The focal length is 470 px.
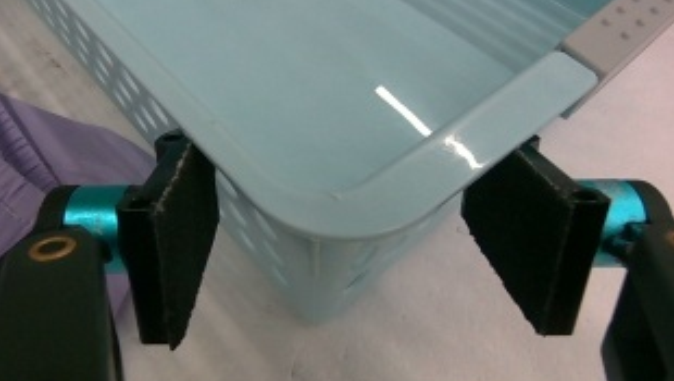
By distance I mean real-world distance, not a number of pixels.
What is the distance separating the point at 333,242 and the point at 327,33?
0.523ft

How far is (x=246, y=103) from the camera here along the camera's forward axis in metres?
0.191

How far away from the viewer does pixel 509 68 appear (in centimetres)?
19.9

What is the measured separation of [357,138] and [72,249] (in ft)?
0.419

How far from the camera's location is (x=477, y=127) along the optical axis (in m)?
0.087

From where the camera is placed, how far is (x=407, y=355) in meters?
0.143

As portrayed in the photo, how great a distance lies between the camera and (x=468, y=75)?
19.9 cm

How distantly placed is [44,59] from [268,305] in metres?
0.154

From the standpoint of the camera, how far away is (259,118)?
18.6 cm

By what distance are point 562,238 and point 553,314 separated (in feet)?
0.048

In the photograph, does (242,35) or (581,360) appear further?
(242,35)

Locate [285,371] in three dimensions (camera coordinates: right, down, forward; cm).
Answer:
(-1.5, 5.3, 13.9)

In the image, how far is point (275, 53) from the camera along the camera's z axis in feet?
0.677

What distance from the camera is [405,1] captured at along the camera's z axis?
22.8cm

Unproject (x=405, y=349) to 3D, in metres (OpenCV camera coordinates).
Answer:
(0.020, 0.048, 0.144)

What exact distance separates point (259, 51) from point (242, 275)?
10.5 cm

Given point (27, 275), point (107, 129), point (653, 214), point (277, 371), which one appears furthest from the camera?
point (107, 129)

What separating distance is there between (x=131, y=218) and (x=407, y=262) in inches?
4.21

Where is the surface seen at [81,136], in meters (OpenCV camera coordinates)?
(-0.099, -0.021, 0.176)

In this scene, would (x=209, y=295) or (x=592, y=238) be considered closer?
(x=592, y=238)

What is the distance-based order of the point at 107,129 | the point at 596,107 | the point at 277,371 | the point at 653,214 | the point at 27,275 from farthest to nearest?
1. the point at 596,107
2. the point at 107,129
3. the point at 277,371
4. the point at 653,214
5. the point at 27,275

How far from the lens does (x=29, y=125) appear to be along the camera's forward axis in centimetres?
17.7
